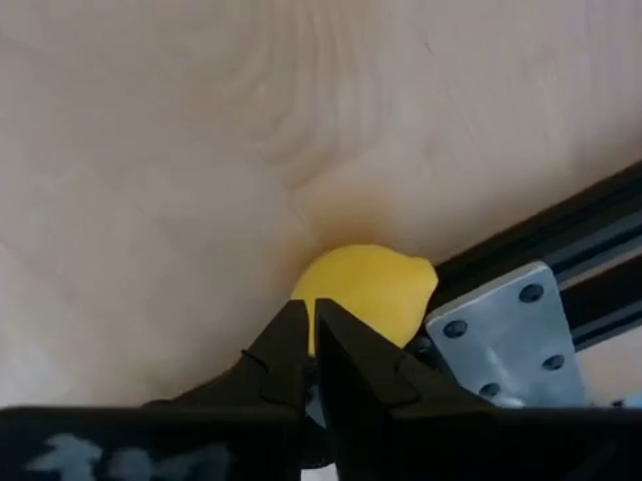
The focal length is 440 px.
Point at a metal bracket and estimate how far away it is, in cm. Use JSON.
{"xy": [498, 332], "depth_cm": 17.4}
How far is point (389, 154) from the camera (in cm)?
15.3
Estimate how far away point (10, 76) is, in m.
0.122
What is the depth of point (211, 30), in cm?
12.2
